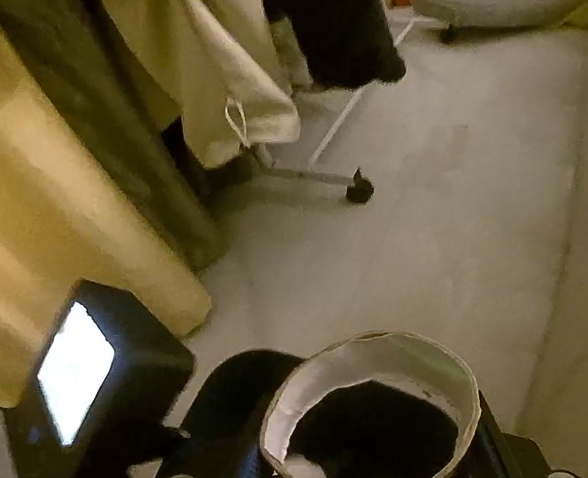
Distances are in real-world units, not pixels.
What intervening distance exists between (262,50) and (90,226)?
307mm

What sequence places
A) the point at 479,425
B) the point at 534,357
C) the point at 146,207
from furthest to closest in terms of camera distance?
1. the point at 146,207
2. the point at 534,357
3. the point at 479,425

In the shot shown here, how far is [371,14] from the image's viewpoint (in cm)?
45.4

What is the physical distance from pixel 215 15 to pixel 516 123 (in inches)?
26.08

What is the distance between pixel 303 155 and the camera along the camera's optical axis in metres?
0.88

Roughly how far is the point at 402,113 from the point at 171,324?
656 millimetres

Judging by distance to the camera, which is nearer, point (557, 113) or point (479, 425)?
point (479, 425)

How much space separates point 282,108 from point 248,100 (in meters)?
0.04

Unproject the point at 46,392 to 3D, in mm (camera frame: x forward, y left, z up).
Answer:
(142, 101, -55)

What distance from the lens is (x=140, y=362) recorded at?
0.13m

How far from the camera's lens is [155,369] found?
138mm

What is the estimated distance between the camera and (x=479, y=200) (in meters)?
0.70

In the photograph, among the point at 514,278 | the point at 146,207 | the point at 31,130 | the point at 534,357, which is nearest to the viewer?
the point at 31,130

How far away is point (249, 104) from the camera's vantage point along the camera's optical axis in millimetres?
478

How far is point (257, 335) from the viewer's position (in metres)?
0.69

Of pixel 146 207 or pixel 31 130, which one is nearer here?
pixel 31 130

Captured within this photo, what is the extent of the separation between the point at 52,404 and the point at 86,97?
49.9 centimetres

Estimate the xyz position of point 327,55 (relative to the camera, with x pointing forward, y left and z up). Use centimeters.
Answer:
(51.4, -3.5, 23.4)

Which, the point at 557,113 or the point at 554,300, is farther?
the point at 557,113

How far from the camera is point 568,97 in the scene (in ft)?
2.61

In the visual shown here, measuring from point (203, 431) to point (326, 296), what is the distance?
1.303 ft

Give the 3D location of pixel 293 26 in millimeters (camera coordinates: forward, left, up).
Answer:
(506, 11, 273)

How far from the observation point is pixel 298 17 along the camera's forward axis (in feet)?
1.59
